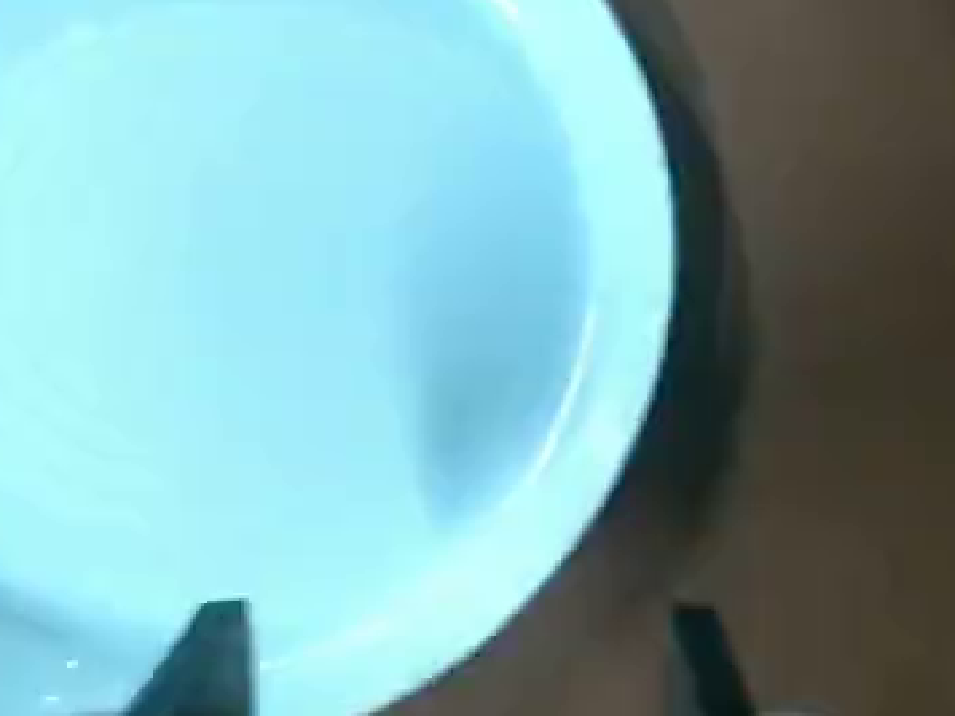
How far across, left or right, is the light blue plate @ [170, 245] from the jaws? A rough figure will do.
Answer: 6 cm left.
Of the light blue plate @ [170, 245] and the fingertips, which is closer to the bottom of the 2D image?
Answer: The fingertips.
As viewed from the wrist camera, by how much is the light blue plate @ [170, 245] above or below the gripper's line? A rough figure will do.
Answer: 6 cm up.
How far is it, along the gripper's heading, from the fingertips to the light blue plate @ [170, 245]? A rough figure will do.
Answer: 5 cm.
